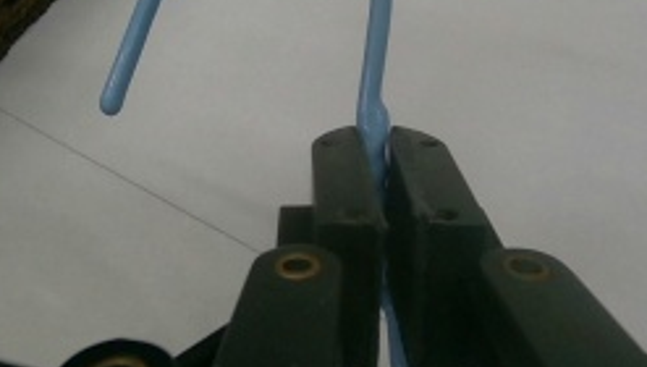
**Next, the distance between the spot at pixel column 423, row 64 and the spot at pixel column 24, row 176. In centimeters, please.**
17 cm

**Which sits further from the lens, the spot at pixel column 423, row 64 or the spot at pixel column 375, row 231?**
The spot at pixel column 423, row 64

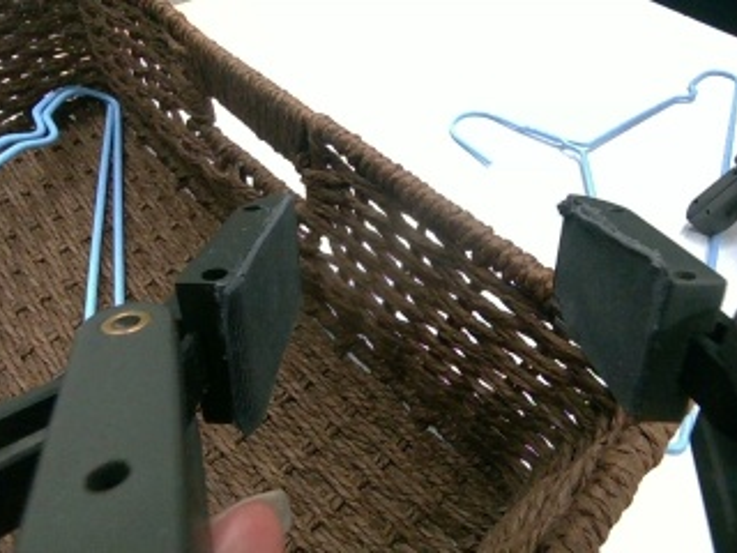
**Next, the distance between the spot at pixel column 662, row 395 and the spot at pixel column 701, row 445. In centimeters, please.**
1 cm

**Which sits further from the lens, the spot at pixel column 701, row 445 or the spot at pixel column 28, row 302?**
The spot at pixel column 28, row 302

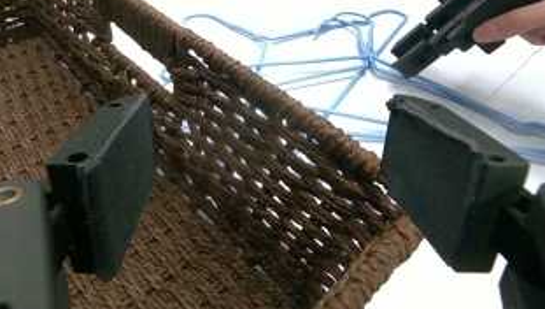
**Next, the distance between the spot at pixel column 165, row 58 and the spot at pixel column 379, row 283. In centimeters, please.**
17 cm

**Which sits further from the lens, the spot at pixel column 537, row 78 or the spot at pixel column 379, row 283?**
The spot at pixel column 537, row 78

